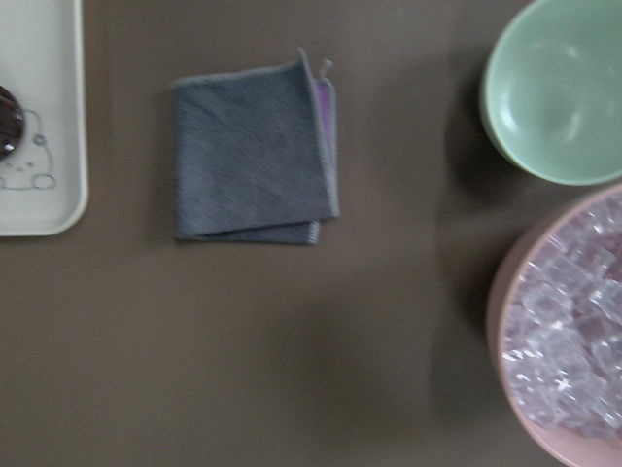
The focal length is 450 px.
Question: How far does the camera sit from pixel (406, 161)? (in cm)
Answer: 36.7 cm

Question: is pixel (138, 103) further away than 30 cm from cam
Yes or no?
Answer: yes

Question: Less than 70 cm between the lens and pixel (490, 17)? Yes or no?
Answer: yes

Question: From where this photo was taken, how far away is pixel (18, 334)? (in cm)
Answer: 37.6 cm

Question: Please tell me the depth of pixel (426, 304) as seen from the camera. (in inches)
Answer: 14.9 in

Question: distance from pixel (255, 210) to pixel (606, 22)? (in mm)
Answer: 286 mm

